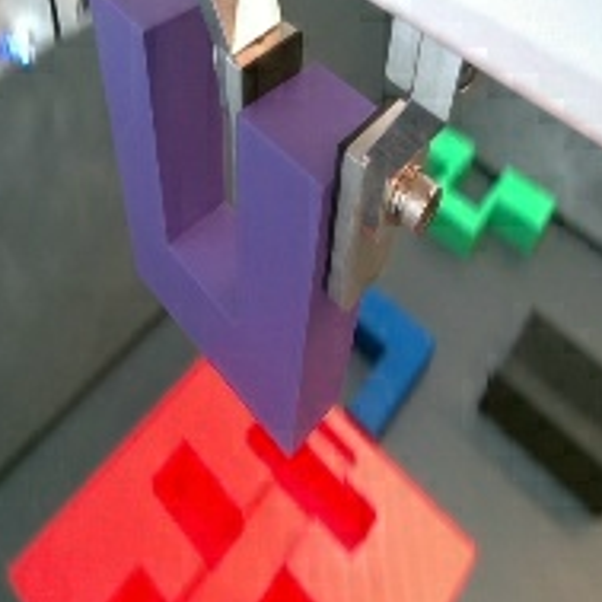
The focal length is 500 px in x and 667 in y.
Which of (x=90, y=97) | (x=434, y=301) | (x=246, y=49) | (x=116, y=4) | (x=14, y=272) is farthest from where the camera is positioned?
(x=434, y=301)

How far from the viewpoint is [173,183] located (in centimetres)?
18.6

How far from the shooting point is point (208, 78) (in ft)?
0.58

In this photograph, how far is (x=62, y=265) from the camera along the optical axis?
0.43 m

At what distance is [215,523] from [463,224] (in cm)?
35.1

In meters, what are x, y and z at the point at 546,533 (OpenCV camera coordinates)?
(0.203, 0.145, 0.415)

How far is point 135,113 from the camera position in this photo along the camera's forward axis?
0.564ft

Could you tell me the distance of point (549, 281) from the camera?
0.55m

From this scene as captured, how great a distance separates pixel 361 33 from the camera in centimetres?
65.4

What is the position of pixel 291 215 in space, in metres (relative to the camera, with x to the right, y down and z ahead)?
(-0.003, -0.017, 0.132)

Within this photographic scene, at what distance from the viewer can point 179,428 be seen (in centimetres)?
38.0

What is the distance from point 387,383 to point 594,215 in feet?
1.03

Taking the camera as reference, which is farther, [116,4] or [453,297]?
[453,297]

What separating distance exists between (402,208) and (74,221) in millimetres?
393

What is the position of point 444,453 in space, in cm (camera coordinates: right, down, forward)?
(12.6, 10.2, 44.4)

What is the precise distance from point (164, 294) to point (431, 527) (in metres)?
0.24

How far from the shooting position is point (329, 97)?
0.14m

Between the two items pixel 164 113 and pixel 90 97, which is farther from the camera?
pixel 90 97

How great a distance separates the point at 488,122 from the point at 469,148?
0.05 metres

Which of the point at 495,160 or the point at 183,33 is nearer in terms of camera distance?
the point at 183,33

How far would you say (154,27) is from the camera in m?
0.15

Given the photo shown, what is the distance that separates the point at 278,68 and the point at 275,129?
0.056 ft

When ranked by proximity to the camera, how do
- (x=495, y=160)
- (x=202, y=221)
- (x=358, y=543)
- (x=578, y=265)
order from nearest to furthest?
(x=202, y=221) < (x=358, y=543) < (x=578, y=265) < (x=495, y=160)
